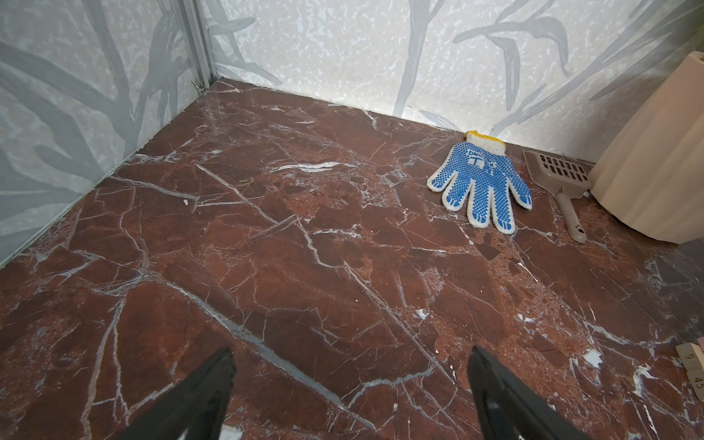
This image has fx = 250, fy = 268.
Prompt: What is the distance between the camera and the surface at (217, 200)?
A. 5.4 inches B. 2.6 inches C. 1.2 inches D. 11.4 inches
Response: D. 11.4 inches

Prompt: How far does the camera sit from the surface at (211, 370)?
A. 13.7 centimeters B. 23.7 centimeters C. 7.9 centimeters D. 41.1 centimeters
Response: C. 7.9 centimeters

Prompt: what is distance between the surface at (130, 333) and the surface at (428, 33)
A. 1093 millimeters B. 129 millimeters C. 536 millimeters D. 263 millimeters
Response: C. 536 millimeters

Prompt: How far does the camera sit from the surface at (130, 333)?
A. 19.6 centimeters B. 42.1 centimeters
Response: A. 19.6 centimeters

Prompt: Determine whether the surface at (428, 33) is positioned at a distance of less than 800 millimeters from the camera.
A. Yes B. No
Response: A. Yes

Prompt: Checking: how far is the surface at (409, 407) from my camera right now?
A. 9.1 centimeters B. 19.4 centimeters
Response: B. 19.4 centimeters

